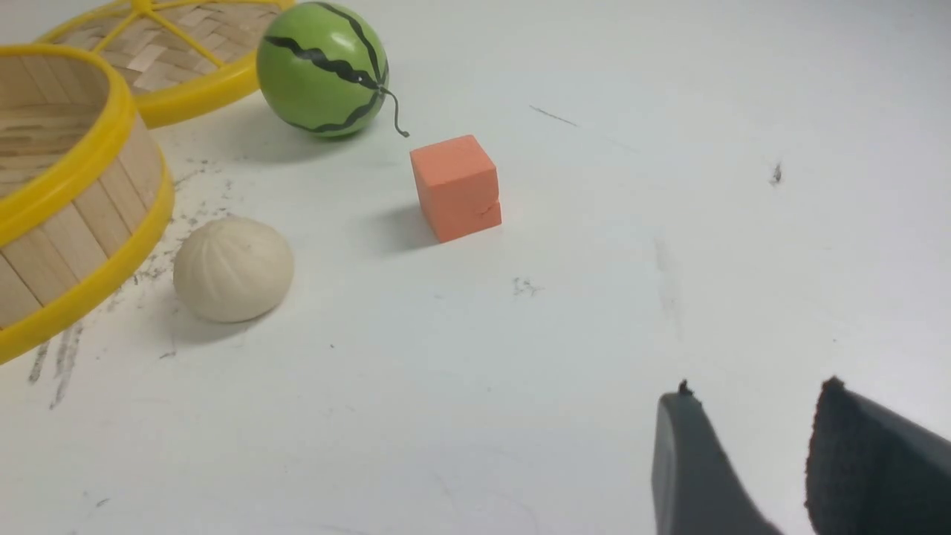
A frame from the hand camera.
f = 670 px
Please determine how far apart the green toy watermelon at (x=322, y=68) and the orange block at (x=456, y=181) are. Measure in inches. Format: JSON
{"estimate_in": 4.6}
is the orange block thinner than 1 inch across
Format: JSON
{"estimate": false}
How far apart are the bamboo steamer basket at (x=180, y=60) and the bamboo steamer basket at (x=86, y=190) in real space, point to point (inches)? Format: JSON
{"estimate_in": 7.8}
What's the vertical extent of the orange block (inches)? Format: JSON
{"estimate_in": 1.4}
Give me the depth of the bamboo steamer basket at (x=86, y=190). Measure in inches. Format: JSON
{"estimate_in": 12.3}
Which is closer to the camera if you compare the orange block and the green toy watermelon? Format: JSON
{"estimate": "orange block"}
